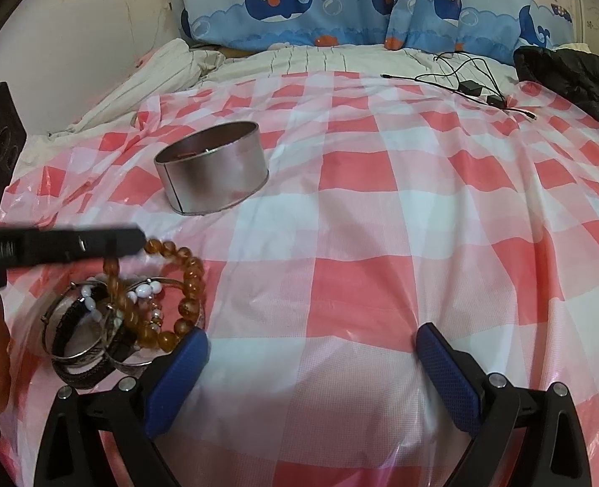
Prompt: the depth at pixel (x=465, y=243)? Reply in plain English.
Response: The photo places pixel (x=465, y=243) at a depth of 12.7 centimeters.

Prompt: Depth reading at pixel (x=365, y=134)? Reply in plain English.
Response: Pixel (x=365, y=134) appears at a camera distance of 23.9 centimeters.

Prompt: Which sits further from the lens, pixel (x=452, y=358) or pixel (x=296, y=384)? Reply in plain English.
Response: Measured from the camera, the farther of pixel (x=296, y=384) and pixel (x=452, y=358) is pixel (x=296, y=384).

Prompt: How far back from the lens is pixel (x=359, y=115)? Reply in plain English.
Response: The photo places pixel (x=359, y=115) at a depth of 29.4 centimeters.

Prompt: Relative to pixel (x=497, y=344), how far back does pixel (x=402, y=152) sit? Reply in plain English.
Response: The distance from the camera to pixel (x=402, y=152) minus the distance to pixel (x=497, y=344) comes out to 12.0 centimeters.

